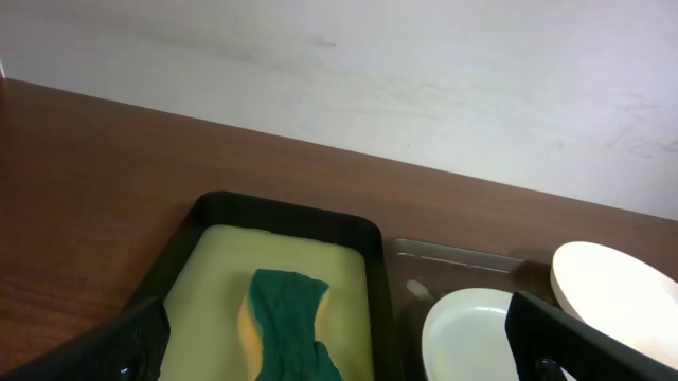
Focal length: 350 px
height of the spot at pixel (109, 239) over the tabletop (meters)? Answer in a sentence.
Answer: Relative to the tabletop, the height of the spot at pixel (109, 239) is 0.000 m.
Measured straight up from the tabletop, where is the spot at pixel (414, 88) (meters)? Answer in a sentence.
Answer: Relative to the tabletop, the height of the spot at pixel (414, 88) is 0.137 m.
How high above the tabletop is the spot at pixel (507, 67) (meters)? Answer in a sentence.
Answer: Relative to the tabletop, the height of the spot at pixel (507, 67) is 0.204 m.
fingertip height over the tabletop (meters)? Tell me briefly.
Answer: The tool tip's height over the tabletop is 0.168 m.
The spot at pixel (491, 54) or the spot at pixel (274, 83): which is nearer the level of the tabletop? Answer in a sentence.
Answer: Of the spot at pixel (491, 54) and the spot at pixel (274, 83), the spot at pixel (274, 83) is lower.
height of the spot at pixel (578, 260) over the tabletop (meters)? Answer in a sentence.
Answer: Measured up from the tabletop, the spot at pixel (578, 260) is at 0.033 m.
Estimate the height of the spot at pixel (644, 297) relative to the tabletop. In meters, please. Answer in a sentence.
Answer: Relative to the tabletop, the height of the spot at pixel (644, 297) is 0.017 m.
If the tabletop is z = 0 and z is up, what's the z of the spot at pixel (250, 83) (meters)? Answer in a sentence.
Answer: Relative to the tabletop, the height of the spot at pixel (250, 83) is 0.085 m.
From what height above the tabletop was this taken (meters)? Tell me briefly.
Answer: The lens's height over the tabletop is 0.243 m.
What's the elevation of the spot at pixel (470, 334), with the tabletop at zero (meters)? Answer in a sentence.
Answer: Relative to the tabletop, the height of the spot at pixel (470, 334) is 0.000 m.
